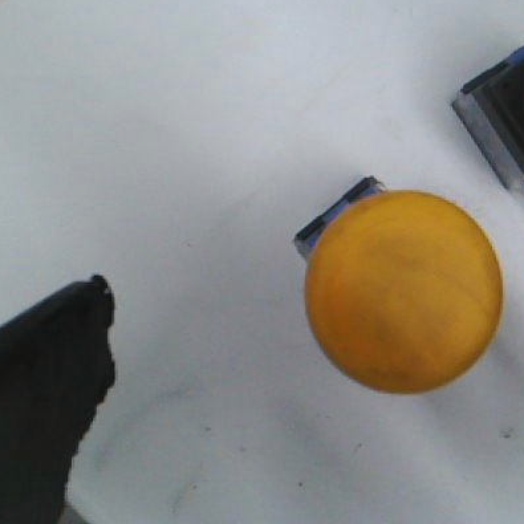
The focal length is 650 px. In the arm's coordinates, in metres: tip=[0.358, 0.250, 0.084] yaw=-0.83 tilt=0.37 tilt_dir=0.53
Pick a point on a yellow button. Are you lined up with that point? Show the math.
Yellow button: pixel (403, 285)
Going straight down, the gripper lands at: (344, 356)
Gap right in the picture: about 0.011 m
Gap up in the picture: about 0.014 m
Picture right, in the arm's axes = (cos(yaw), sin(yaw)) = (cos(-0.83), sin(-0.83)) = (0.675, -0.738)
Picture up, in the arm's axes = (-sin(yaw), cos(yaw)) = (0.738, 0.675)
Move = gap right * picture right + gap up * picture up = 0.011 * (0.675, -0.738) + 0.014 * (0.738, 0.675) = (0.018, 0.001) m
Goal = tip + move = (0.358, 0.250) + (0.018, 0.001) = (0.376, 0.251) m
Length of the move = sqrt(0.018^2 + 0.001^2) = 0.018 m
Lined up (within 0.02 m)? 0.018 < 0.02, so yes
